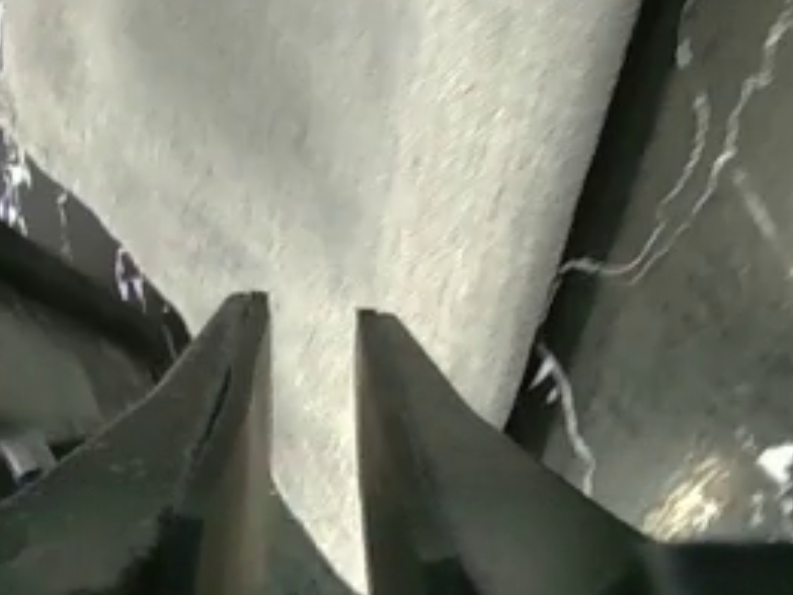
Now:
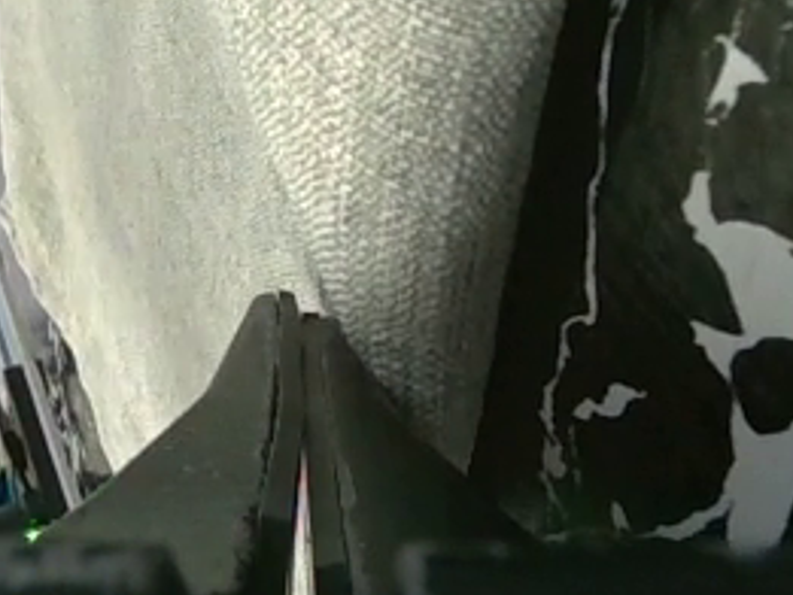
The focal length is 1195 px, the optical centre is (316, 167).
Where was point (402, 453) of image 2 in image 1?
on the gripper
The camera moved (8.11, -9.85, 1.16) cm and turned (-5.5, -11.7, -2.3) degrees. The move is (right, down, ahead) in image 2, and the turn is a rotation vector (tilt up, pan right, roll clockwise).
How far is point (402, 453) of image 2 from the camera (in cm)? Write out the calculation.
Match in image 1: it moves with the camera, so can't triangulate
Estimated depth ~ 9.3 cm
